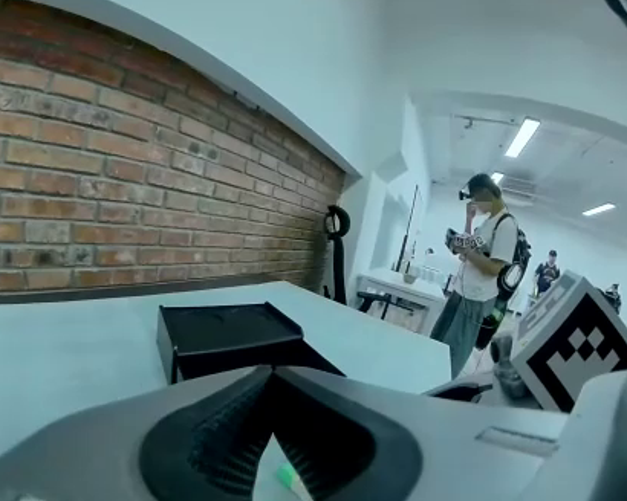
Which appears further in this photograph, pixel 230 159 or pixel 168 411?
pixel 230 159

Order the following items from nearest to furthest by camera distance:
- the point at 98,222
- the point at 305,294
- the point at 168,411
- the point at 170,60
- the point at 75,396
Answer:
1. the point at 168,411
2. the point at 75,396
3. the point at 98,222
4. the point at 170,60
5. the point at 305,294

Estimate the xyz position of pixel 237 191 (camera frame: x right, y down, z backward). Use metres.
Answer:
(-0.274, -0.221, -0.806)

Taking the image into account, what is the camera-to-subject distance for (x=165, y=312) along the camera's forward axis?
0.336 m

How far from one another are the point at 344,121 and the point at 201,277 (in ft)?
3.374

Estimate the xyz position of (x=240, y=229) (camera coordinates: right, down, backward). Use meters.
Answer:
(-0.280, -0.082, -0.862)

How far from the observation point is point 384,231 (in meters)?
2.352

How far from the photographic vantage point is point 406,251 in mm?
2697

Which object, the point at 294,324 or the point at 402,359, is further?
the point at 402,359

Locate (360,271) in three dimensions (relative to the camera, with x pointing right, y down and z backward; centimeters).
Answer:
(34.3, 14.9, -170.3)

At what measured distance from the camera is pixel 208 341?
1.011ft

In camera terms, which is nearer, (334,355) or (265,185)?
(334,355)

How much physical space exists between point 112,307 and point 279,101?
2.581 feet

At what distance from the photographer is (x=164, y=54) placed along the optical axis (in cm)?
43.6

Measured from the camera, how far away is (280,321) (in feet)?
1.481

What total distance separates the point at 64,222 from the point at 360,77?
1.526 meters

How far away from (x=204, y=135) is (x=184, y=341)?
62.4cm

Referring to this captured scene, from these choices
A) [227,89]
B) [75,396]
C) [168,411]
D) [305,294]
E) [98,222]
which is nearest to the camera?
[168,411]

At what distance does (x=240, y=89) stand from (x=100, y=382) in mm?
821

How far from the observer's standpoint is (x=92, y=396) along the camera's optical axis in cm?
18.1

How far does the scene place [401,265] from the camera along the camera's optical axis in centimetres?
261.7

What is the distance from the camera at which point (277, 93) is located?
0.682 m

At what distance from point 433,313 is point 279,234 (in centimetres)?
120.6
